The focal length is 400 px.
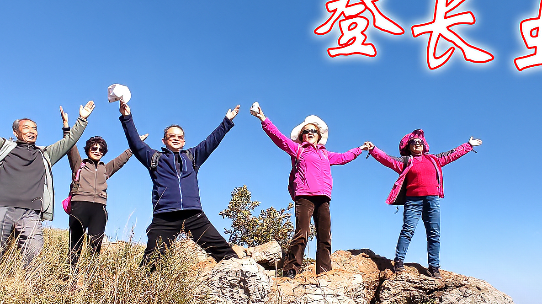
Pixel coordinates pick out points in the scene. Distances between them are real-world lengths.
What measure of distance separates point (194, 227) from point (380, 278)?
2821mm

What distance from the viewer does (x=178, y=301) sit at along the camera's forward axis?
13.3 ft

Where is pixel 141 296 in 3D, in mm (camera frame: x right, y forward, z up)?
(-1239, 3854, -1408)

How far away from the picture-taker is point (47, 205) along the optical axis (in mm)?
4880

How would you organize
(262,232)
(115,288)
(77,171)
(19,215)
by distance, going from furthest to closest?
1. (262,232)
2. (77,171)
3. (19,215)
4. (115,288)

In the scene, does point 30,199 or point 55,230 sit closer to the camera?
point 30,199

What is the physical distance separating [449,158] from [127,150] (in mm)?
4984

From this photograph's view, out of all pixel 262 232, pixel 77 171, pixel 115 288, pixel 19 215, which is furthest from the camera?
pixel 262 232

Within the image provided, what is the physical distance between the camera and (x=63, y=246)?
204 inches

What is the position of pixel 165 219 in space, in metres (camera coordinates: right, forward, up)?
(-1.30, 4.99, -0.85)

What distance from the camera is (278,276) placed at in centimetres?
558

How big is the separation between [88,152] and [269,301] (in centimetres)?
335

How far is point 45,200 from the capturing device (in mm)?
4857

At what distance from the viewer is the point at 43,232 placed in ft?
18.5

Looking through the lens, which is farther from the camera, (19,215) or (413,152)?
(413,152)

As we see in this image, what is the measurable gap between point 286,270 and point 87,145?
3342mm

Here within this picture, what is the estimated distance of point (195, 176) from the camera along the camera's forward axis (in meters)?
5.28

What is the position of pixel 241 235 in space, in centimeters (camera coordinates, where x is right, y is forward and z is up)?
(-60, 841, -179)

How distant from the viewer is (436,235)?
572 cm

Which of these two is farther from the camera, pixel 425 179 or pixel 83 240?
pixel 425 179

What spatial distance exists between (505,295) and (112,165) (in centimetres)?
582

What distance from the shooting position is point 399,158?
20.9 feet

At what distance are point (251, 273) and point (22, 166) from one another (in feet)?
9.78
